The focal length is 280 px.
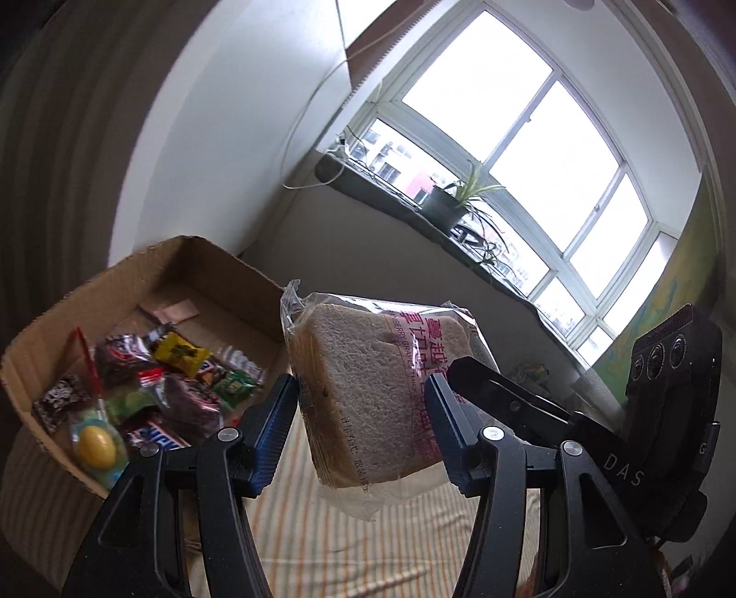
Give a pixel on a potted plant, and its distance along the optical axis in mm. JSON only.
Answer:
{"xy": [446, 203], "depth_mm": 799}

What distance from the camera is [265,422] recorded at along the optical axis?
0.079 metres

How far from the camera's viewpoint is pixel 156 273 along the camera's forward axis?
0.725ft

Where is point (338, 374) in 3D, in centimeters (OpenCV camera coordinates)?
(-0.9, 2.5, 10.2)

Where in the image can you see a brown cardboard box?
(60,322)

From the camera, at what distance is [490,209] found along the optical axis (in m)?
1.443

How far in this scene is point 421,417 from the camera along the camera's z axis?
105mm

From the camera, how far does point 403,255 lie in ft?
2.635

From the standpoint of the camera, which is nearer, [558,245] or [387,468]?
[387,468]

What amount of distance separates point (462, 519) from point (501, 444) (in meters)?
0.279

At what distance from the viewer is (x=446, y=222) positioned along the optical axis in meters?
0.834

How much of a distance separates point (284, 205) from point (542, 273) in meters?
1.694

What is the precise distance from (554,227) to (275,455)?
195.2cm

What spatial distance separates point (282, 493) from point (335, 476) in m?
0.120

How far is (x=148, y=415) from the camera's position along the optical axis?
5.13 inches

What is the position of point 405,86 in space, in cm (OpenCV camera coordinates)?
(22.6, -112.7, 112.3)

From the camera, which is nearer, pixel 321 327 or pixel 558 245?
pixel 321 327

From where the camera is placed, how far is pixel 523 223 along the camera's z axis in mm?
1451

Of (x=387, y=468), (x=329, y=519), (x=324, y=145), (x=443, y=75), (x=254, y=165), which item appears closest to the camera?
(x=387, y=468)
